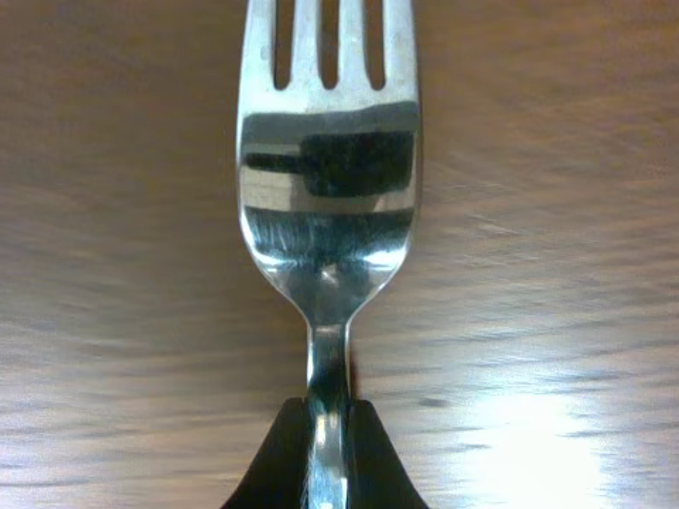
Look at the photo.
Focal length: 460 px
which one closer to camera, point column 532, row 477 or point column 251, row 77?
Point column 251, row 77.
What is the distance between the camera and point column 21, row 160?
8.9 cm.
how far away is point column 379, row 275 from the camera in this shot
7.9 cm.
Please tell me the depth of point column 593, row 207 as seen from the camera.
8.9 cm.
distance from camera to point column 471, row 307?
9.5 cm.
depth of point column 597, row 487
10.7 cm.
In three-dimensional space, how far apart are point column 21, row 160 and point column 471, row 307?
9.6 cm.
